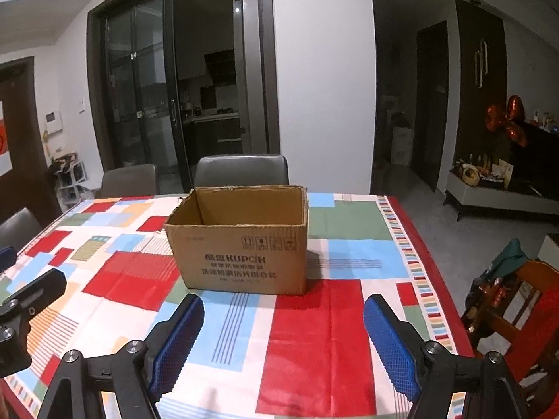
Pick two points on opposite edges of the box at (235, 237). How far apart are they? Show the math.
True size ≈ 20.3 cm
Opposite edges: (234, 291), (237, 187)
Size in pixels = √((237 − 234)² + (291 − 187)²) = 104 px
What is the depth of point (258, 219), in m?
0.51
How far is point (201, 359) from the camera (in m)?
0.32
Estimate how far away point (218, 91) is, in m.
3.43
